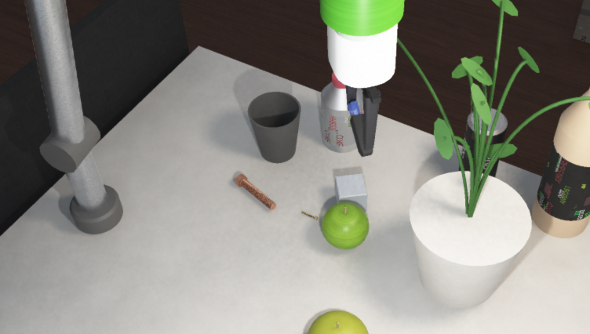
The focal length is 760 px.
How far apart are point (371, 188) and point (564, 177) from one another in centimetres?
28.0

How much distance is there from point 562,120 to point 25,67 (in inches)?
29.37

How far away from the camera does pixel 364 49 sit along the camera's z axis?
2.132ft

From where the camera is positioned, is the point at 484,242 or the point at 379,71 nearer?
the point at 379,71

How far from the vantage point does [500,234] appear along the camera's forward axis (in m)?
0.911

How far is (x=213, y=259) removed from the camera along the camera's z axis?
1.066 meters

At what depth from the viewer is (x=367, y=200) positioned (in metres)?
1.123

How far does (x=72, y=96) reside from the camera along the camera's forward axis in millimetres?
916

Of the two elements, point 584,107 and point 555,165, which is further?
point 555,165

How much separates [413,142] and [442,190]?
0.245 metres

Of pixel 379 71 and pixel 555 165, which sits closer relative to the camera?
pixel 379 71

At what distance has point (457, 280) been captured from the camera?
0.925 metres

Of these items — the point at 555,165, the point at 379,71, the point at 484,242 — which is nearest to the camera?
the point at 379,71

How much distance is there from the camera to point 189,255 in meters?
1.072

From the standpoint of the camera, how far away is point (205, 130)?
4.052 feet

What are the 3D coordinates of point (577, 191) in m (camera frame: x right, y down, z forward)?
(0.365, 0.032, 0.986)

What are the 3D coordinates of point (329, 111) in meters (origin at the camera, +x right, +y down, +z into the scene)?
(0.052, -0.082, 1.130)

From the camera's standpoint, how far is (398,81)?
2.367 m

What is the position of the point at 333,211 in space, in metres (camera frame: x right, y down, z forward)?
(0.053, 0.061, 1.039)

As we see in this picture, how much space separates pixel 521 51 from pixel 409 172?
0.432 meters

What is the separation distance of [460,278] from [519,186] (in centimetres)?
26.9

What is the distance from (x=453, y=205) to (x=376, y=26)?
37.5cm

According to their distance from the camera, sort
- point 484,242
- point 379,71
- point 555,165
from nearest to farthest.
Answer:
point 379,71
point 484,242
point 555,165
